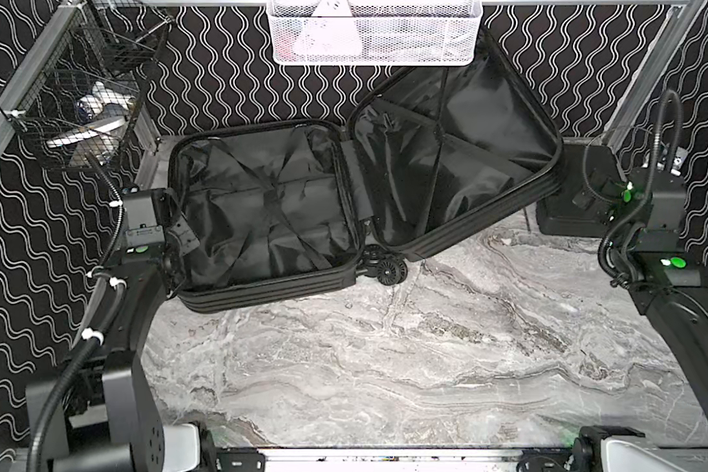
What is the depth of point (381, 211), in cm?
94.8
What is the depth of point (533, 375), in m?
0.864
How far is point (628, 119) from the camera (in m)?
1.177
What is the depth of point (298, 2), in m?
0.944
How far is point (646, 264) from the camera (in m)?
0.559
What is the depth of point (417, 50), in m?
0.911
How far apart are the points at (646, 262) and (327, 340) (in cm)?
55.5
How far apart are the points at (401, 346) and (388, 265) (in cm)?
15.1
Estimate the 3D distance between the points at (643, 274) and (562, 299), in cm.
42.2
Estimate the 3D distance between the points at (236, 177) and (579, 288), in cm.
77.7
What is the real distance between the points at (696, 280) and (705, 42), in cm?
62.7
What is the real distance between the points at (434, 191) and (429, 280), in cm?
20.6
